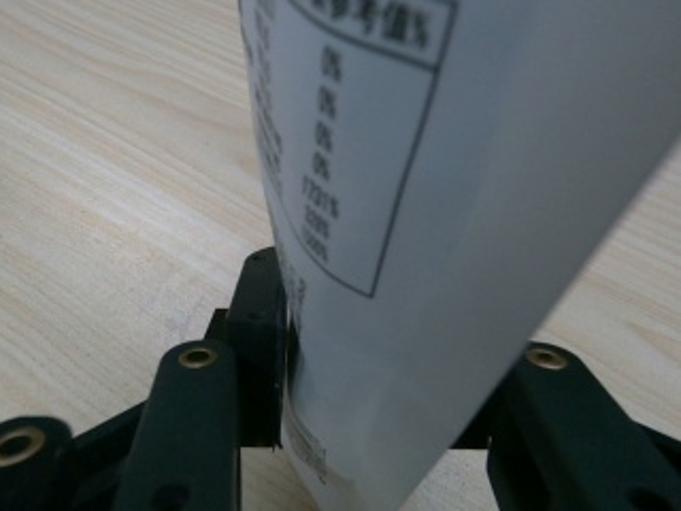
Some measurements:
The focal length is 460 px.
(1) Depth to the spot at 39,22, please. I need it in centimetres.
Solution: In this image, the depth of the spot at 39,22 is roughly 21.5cm.
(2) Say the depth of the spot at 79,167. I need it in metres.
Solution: From where the picture was taken, the spot at 79,167 is about 0.165m away.
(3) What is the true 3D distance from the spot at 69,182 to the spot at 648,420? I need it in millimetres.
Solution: The actual distance between the spot at 69,182 and the spot at 648,420 is close to 209mm.
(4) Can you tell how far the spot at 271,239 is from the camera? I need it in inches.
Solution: The spot at 271,239 lies at roughly 6.4in from the camera.
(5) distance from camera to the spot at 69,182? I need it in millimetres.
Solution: In camera coordinates, the spot at 69,182 has a depth of 160mm.
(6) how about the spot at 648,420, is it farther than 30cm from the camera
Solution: no
